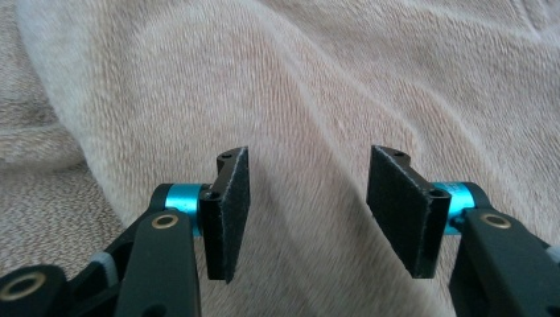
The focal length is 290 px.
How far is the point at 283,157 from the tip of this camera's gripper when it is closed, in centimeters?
2.3

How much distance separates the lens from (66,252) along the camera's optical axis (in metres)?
0.139

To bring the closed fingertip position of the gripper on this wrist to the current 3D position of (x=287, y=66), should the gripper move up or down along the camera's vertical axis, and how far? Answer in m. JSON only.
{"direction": "up", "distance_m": 0.057}

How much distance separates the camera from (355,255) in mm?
114

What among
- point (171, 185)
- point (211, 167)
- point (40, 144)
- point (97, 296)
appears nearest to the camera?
point (97, 296)

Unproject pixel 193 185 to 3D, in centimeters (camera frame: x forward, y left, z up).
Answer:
(8.1, 2.4, -0.8)

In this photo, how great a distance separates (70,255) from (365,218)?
0.140 meters

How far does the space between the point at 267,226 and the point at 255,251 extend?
0.46 inches

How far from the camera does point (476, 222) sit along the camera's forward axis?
0.214 ft

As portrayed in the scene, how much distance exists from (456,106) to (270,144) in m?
0.121

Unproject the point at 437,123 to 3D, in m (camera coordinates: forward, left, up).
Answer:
(0.163, -0.090, 0.020)

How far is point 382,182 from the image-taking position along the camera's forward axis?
0.309 feet

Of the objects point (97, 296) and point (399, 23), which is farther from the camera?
point (399, 23)

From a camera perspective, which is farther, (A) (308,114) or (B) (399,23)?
(B) (399,23)

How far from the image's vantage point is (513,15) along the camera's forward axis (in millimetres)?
196

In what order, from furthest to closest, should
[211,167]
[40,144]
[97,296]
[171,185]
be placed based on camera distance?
[40,144] → [211,167] → [171,185] → [97,296]

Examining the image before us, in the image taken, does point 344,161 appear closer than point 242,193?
No

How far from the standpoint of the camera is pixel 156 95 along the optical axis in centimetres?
13.8

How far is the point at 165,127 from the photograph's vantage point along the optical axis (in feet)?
0.428

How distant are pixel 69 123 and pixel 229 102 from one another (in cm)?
7.4

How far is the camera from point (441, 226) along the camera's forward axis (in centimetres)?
7.1

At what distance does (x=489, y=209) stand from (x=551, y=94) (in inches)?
6.08

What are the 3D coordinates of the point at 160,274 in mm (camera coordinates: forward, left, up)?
(53, 22, -21)

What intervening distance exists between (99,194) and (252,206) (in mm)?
92

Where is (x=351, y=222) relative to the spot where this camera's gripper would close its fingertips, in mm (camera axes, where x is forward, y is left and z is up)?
(7, -21, -20)

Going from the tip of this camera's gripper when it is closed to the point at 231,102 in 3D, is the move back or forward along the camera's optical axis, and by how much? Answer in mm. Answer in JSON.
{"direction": "forward", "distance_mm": 31}

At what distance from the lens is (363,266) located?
11.2cm
